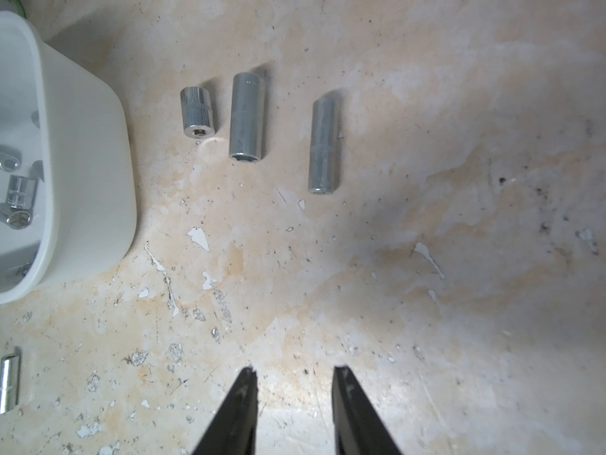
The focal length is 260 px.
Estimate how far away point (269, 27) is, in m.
0.17
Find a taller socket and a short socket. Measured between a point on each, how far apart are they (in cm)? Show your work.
Taller socket: at (248, 102), depth ≈ 15.7 cm
Short socket: at (195, 96), depth ≈ 16.9 cm
Offset across the image ≈ 3.7 cm
Depth offset = 16.9 − 15.7 = 1.2 cm
Total distance = √(offset across the image² + depth offset²) = √(3.7² + 1.2²) = 3.9 cm
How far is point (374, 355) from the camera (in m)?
0.15
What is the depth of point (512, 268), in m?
0.13
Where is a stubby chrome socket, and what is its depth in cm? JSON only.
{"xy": [11, 360], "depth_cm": 24.7}
